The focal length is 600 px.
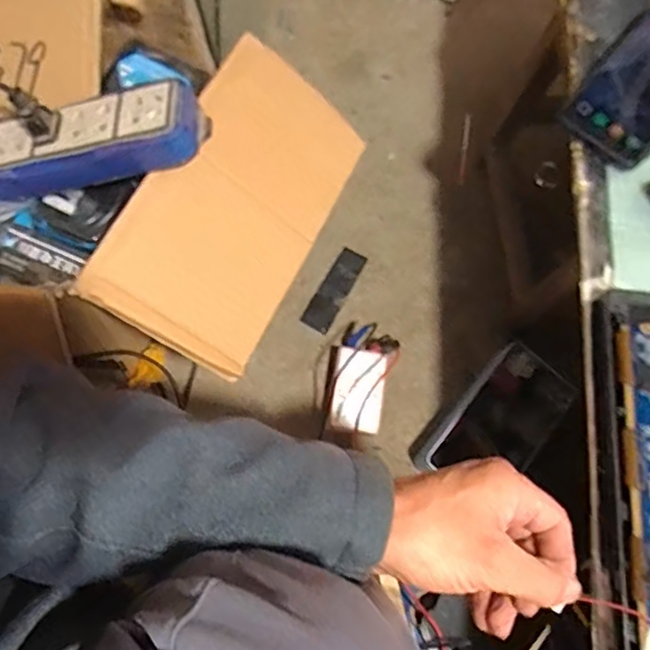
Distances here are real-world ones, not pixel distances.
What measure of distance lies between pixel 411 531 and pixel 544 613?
9.8 centimetres

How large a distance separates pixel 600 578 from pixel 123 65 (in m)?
0.527

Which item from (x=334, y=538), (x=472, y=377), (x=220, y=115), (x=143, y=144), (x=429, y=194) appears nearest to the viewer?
(x=334, y=538)

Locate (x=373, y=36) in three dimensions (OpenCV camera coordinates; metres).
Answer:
(0.068, -0.408, 0.847)

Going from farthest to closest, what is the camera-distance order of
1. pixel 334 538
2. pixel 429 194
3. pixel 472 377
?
1. pixel 429 194
2. pixel 472 377
3. pixel 334 538

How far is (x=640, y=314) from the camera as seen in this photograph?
428mm

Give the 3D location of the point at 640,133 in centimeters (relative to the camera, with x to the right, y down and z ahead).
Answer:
(25.3, -15.3, 48.0)

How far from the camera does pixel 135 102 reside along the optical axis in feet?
1.356

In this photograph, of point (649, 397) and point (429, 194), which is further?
point (429, 194)

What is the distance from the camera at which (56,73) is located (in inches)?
18.21

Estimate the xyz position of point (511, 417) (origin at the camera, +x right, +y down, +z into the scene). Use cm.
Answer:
(21.8, 10.8, 69.8)

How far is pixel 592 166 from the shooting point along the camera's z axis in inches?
18.87

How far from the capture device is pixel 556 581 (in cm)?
31.4

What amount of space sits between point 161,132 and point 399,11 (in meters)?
0.595

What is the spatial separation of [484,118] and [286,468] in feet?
2.160

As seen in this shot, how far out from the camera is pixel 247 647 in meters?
0.206

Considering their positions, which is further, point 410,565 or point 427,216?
point 427,216

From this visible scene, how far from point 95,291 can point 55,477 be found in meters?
0.151

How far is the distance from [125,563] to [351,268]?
19.61 inches

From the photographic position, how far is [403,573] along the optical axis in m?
0.307

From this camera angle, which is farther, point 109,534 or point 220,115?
point 220,115

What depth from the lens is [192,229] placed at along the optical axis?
0.443 m

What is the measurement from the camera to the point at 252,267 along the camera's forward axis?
0.467 m
